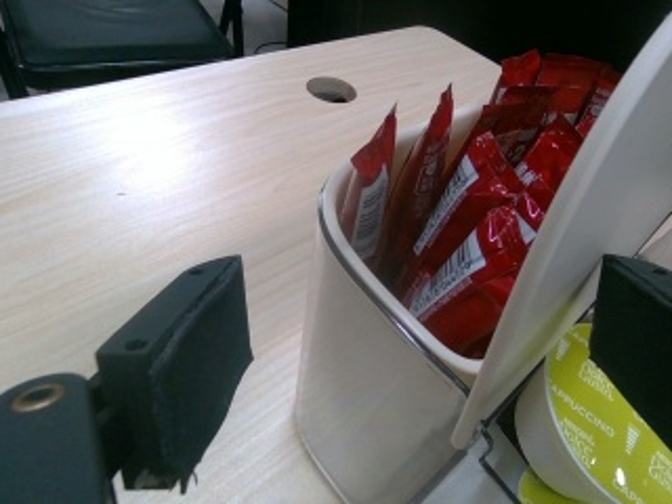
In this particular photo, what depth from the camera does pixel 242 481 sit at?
0.662 ft

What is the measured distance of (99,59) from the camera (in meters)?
0.879

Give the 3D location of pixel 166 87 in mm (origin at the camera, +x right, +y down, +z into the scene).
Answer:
(-143, -141, 401)

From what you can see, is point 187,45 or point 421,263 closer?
point 421,263

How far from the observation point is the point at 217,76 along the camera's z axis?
42.6 cm

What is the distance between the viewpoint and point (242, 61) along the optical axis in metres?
0.452

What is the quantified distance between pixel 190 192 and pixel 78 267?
0.279 ft

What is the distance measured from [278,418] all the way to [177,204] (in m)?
0.160

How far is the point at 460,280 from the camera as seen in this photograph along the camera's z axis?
11.5 cm

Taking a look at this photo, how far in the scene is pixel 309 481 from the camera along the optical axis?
205mm

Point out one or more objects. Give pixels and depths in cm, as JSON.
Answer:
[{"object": "capsule", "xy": [601, 418], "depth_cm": 11.6}]

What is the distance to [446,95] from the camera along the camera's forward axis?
0.432 feet

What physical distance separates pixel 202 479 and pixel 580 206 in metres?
0.199

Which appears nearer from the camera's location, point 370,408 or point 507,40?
point 370,408

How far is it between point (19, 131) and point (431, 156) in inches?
12.73

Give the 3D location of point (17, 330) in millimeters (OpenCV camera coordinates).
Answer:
(-155, 39, 235)

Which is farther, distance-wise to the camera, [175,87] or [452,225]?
[175,87]

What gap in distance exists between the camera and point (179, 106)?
0.385m
